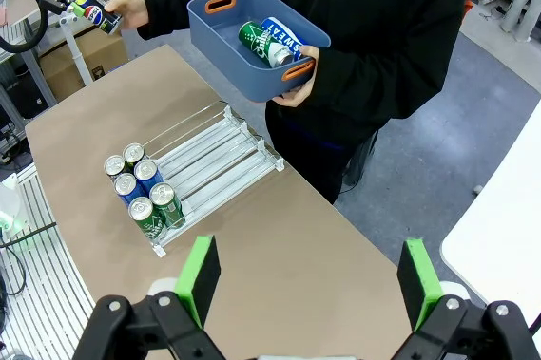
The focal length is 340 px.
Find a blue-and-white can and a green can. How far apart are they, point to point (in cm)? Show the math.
Blue-and-white can: pixel (280, 30), depth: about 68.7 cm
Green can: pixel (257, 38), depth: about 67.4 cm
Difference in the image plane: about 5.0 cm
Depth difference = 68.7 - 67.4 = 1.3 cm
Straight-line distance = sqrt(difference in the image plane^2 + depth difference^2) = sqrt(5.0^2 + 1.3^2) = 5.2 cm
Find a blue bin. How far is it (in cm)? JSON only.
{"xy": [221, 13], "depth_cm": 72.7}
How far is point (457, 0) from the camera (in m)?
0.573
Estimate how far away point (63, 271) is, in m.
0.759
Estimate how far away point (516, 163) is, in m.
0.976
